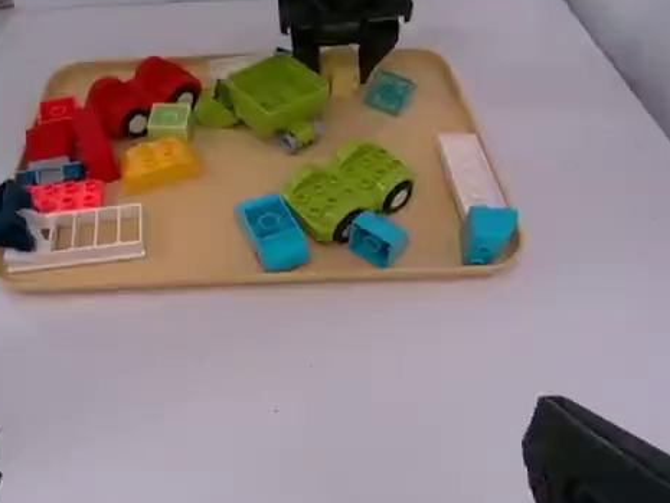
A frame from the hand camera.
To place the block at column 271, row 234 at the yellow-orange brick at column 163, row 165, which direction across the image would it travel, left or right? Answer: Left.
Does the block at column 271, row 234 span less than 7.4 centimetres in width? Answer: Yes.
